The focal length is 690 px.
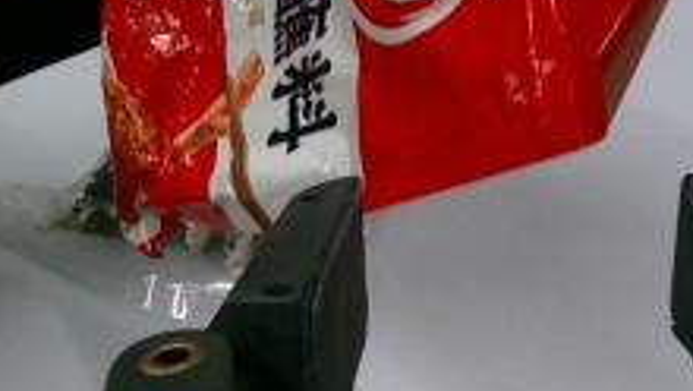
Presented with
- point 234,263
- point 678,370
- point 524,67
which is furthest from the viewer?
point 234,263

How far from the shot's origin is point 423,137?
14.4 cm

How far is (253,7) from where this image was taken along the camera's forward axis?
0.208m

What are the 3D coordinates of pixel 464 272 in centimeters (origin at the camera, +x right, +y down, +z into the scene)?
(4.9, 3.2, 27.9)

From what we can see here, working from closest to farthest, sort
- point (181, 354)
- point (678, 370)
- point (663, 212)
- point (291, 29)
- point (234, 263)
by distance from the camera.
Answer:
point (181, 354) → point (291, 29) → point (678, 370) → point (663, 212) → point (234, 263)

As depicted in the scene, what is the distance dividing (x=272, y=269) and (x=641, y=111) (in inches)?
11.91

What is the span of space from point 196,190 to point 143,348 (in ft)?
0.469

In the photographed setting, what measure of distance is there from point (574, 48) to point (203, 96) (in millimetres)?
135

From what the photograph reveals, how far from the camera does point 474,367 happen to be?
24.3 centimetres

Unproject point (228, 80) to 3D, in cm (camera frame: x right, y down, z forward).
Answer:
(-3.4, -3.4, 21.2)

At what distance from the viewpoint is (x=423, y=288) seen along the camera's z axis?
0.278m

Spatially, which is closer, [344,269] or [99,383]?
[344,269]

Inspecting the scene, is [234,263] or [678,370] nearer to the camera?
[678,370]

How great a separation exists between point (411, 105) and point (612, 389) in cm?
13.4

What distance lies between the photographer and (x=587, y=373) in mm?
227

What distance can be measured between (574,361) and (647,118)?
0.151 metres

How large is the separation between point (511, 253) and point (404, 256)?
0.046 metres

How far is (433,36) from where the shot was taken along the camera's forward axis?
14.2 centimetres

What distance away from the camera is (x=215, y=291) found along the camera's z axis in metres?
0.300

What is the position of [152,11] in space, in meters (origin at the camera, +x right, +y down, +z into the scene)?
(-0.061, -0.059, 0.232)

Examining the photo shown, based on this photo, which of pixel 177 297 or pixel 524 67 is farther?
pixel 177 297

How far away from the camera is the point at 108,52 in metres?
0.239

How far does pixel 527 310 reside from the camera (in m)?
0.255
